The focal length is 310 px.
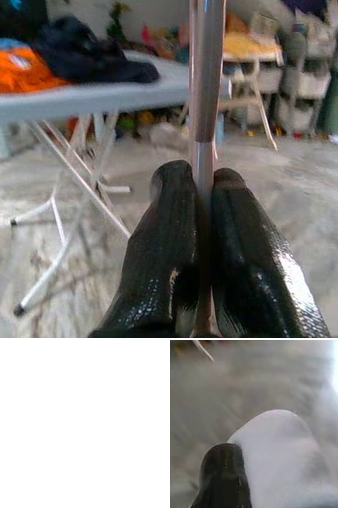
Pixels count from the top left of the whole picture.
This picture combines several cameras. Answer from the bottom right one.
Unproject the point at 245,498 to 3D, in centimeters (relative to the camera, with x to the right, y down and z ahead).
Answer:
(-0.2, 1.6, 6.5)

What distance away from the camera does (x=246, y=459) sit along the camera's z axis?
8.5 centimetres

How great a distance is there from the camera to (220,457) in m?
0.086

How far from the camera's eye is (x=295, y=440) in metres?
0.092

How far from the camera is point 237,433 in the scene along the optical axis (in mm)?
110

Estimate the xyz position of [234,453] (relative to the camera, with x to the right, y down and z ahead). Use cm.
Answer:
(-0.6, 0.8, 8.9)

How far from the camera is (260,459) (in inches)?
3.23

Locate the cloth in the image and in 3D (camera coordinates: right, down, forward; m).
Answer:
(284, 467), at (0.007, 0.010, 0.074)

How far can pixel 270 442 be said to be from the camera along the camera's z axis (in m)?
0.090

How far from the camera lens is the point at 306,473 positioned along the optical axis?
0.072 metres

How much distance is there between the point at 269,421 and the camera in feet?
0.345
